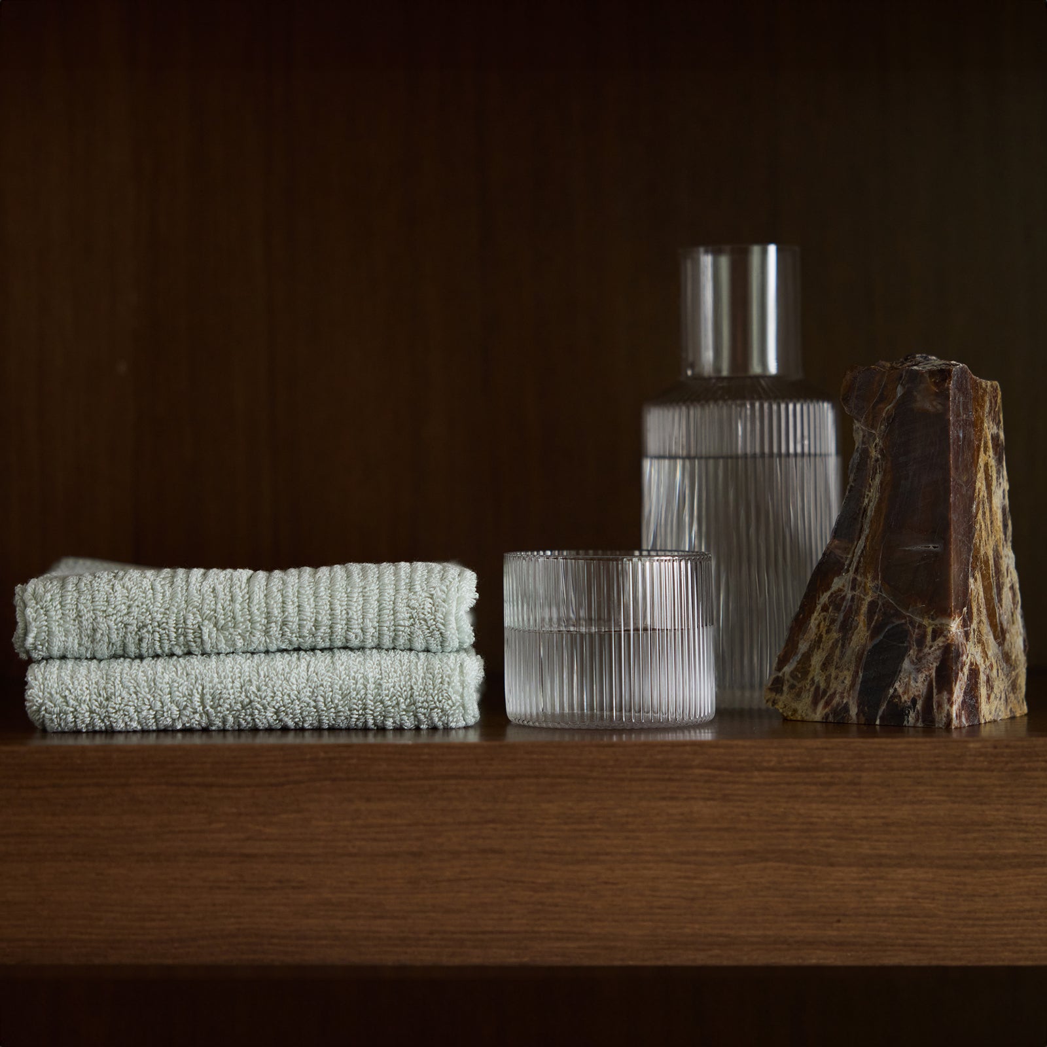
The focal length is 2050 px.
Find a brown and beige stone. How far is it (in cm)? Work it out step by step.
Position in the image: (913, 563)
Endpoints: (891, 720), (938, 359)
Apparent size = sqrt((938 - 891)^2 + (720 - 359)^2) = 364 px
Actual size: about 13.8 cm
Depth = focal length * actual size / apparent size = 2050 * 13.8 / 364 = 77.7 cm
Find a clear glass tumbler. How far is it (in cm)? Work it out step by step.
Position in the image: (608, 638)
Endpoints: (506, 635), (713, 643)
Apparent size = sqrt((713 - 506)^2 + (643 - 635)^2) = 207 px
Actual size: about 7.9 cm
Depth = focal length * actual size / apparent size = 2050 * 7.9 / 207 = 78.2 cm
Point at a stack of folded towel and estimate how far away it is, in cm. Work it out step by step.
Position in the image: (247, 647)
Endpoints: (15, 644), (470, 647)
Apparent size = sqrt((470 - 15)^2 + (647 - 644)^2) = 455 px
Actual size: about 17.3 cm
Depth = focal length * actual size / apparent size = 2050 * 17.3 / 455 = 77.9 cm
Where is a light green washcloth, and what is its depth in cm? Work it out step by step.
Position in the image: (243, 608)
Endpoints: (17, 615), (476, 599)
Apparent size = sqrt((476 - 17)^2 + (615 - 599)^2) = 459 px
Actual size: about 17.5 cm
Depth = focal length * actual size / apparent size = 2050 * 17.5 / 459 = 78.2 cm
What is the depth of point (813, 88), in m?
0.98
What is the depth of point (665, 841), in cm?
73.8
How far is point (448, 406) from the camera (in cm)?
99.9
